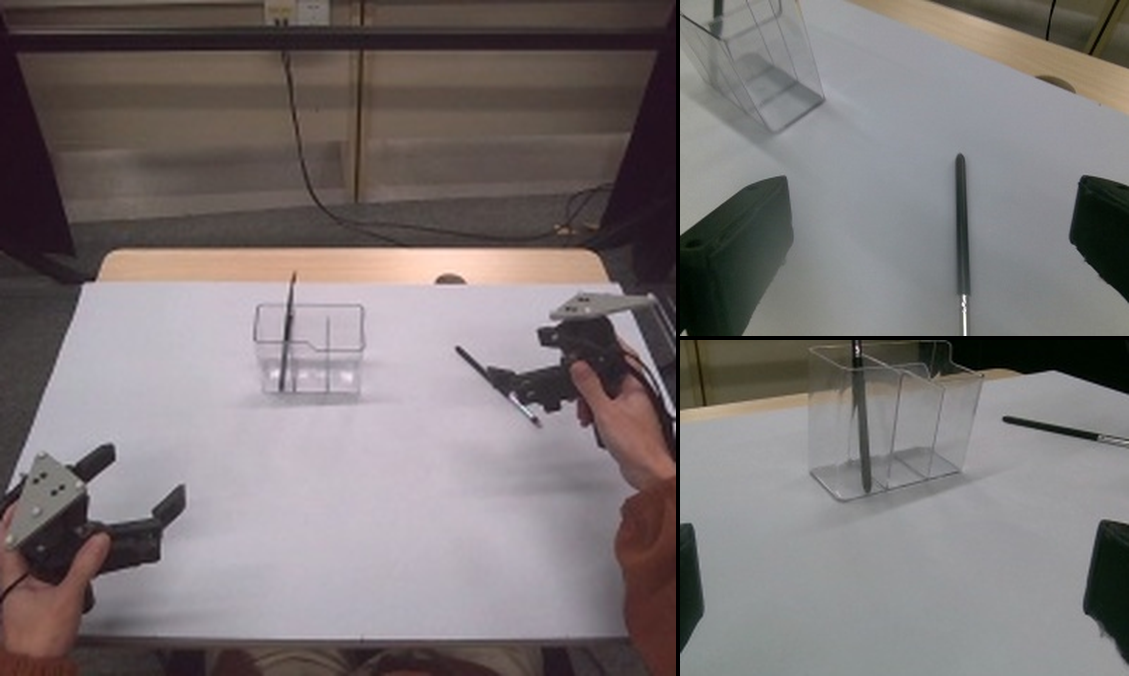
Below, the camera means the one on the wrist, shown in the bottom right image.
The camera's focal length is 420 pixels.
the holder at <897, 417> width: 13.1cm
